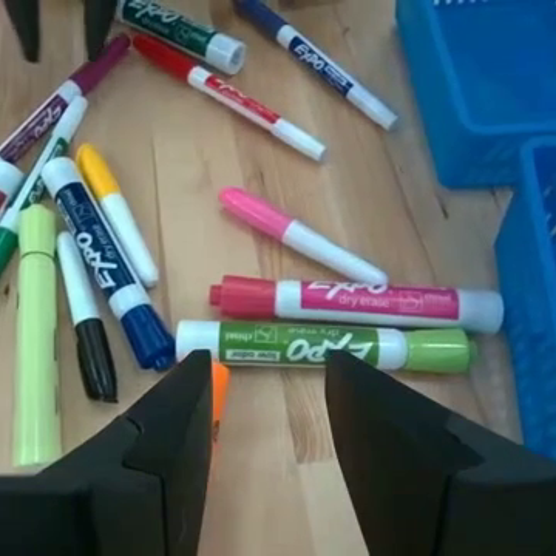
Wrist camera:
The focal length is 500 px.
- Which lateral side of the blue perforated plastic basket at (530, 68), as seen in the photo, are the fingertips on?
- left
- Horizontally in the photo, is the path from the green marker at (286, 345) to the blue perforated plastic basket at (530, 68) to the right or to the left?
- right
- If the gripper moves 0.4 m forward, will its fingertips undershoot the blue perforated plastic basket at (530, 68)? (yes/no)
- no
